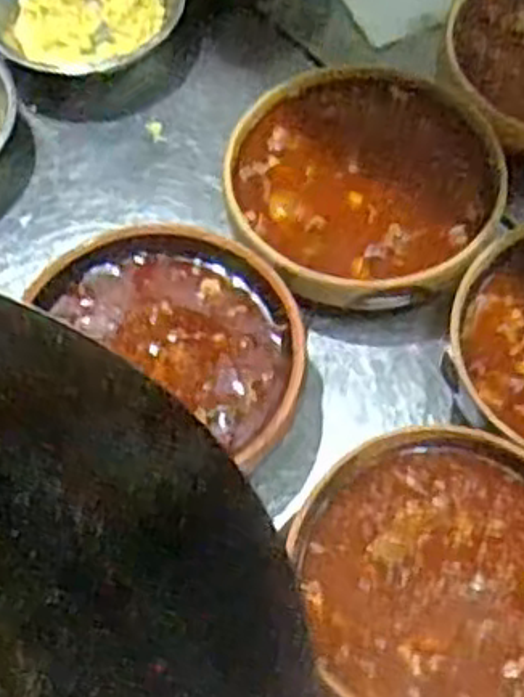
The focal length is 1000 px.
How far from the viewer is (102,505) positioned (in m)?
0.57

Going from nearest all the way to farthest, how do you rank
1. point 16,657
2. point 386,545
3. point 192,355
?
point 16,657 → point 386,545 → point 192,355

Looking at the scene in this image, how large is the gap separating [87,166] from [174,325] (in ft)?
0.65

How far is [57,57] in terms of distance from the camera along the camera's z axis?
2.880 ft

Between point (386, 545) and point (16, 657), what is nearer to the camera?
point (16, 657)

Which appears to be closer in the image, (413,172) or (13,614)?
(13,614)

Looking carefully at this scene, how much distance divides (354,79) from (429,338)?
0.694ft

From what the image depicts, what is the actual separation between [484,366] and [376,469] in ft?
0.37

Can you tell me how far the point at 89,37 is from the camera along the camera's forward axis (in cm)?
89.1

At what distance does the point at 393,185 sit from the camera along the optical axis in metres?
0.77

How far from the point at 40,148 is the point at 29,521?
1.229ft

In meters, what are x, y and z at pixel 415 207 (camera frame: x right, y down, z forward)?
(0.113, -0.101, 0.761)

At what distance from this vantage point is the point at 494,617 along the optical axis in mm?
605

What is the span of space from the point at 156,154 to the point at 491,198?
27.5 cm

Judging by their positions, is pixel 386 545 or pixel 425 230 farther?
pixel 425 230

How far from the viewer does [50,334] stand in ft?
1.97

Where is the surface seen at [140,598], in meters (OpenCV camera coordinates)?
(-0.068, 0.139, 0.546)

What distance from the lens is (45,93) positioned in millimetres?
867

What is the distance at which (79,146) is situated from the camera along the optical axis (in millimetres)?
849

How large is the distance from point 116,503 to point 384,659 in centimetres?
18.9

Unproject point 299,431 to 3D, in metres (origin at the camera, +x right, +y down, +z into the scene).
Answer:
(0.027, 0.059, 0.711)

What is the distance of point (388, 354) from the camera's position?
0.75 m

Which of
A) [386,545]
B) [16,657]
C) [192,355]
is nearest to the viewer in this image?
[16,657]
